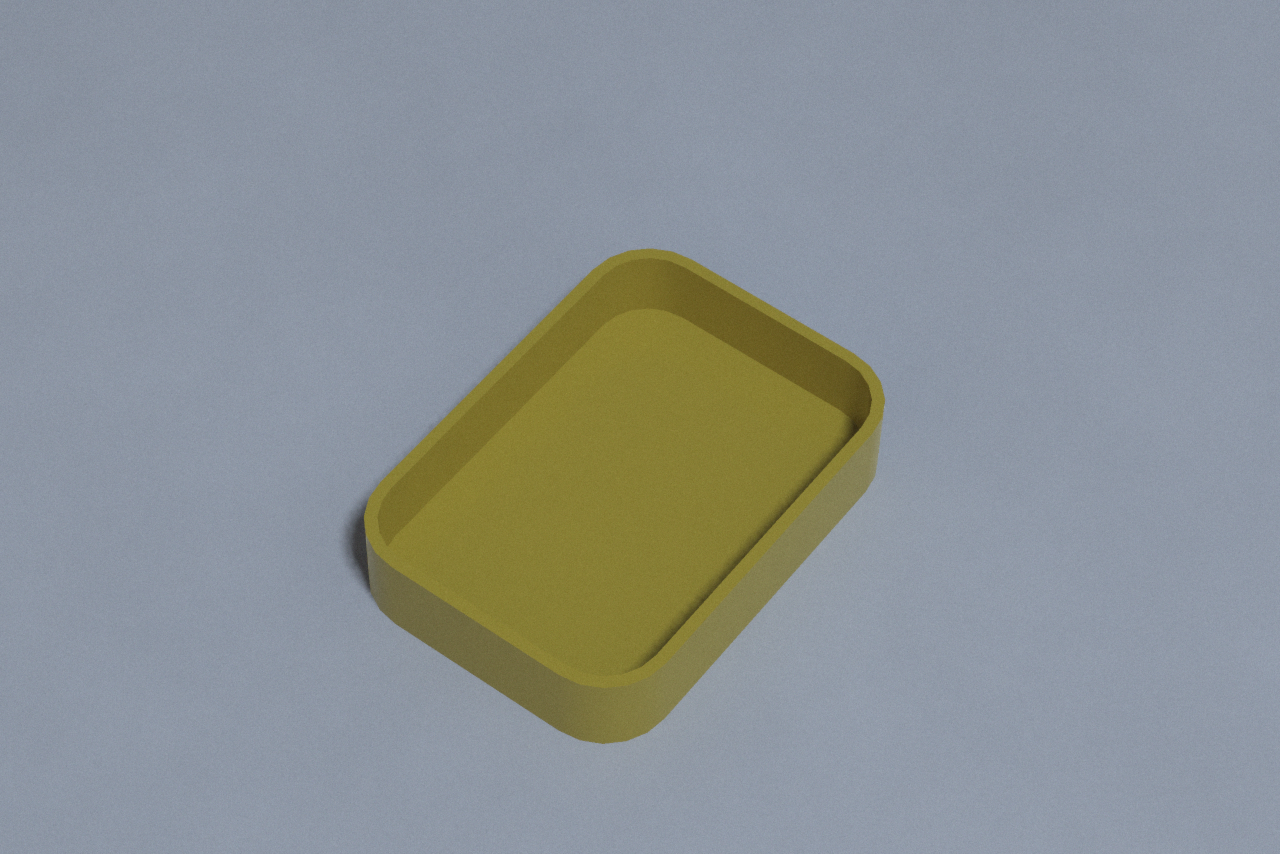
Question: how wide would u say the tray seen at (624, 493) is
Report lengths in cm. Return JSON.
Answer: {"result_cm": 9.2}

Question: How far off is the tray seen at (624, 493) from whoever took this picture? Report lengths in cm. Return JSON.
Answer: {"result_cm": 62.3}

